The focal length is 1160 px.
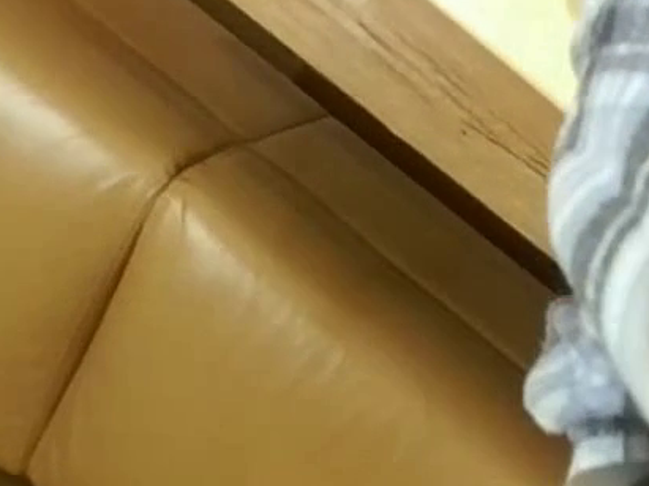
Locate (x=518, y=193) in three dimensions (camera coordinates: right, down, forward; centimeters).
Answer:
(25.1, -6.5, 148.1)

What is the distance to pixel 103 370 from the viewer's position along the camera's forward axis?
1.297 meters

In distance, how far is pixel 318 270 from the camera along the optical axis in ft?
3.831

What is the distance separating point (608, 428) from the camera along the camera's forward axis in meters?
0.149

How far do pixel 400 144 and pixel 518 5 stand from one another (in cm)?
59.1

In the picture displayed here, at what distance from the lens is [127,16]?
53.96 inches

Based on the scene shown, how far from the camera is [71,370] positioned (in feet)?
4.378

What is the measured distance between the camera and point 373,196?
4.345 ft

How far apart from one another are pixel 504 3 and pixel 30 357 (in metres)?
0.675

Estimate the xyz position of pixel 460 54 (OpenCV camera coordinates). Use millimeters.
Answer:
(174, -237, 1474)

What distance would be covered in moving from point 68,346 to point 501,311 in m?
0.472

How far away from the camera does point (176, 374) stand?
1234 mm

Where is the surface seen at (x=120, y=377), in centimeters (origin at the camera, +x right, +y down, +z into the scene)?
(-21.3, 14.6, 128.0)

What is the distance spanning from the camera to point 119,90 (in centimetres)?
124.1

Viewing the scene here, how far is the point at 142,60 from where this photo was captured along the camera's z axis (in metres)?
1.311
